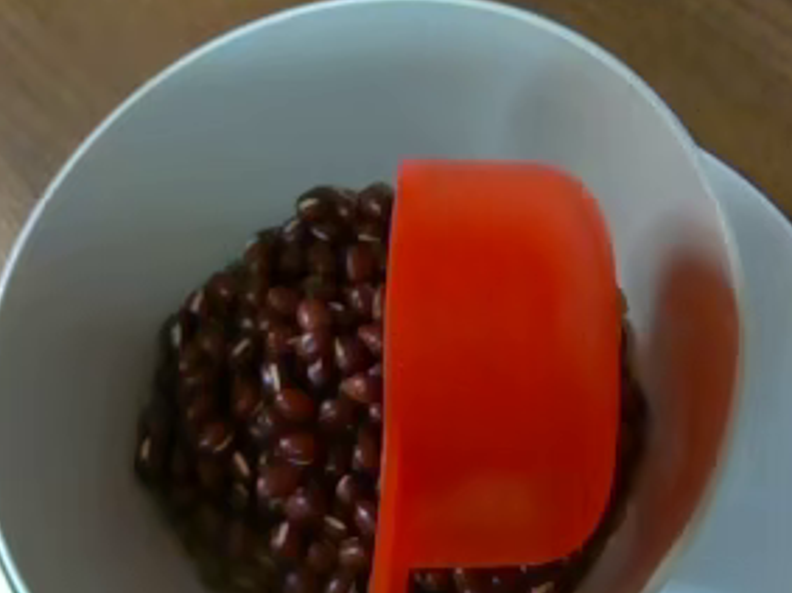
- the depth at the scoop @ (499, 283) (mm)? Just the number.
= 105
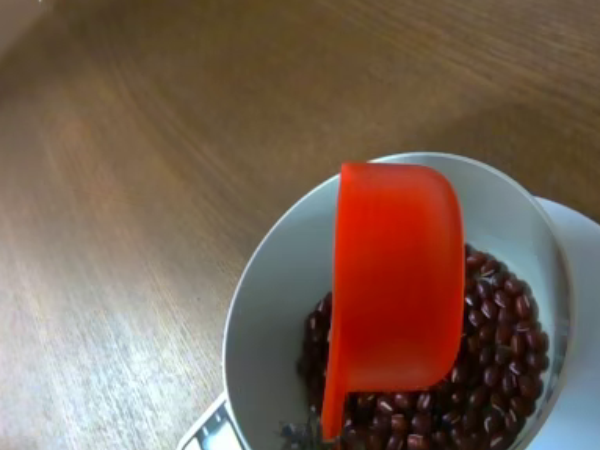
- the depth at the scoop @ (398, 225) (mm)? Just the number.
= 105
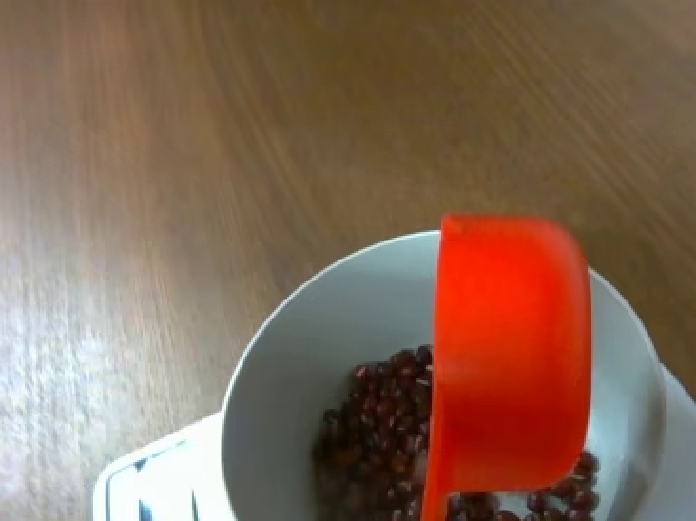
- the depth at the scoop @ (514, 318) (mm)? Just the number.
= 102
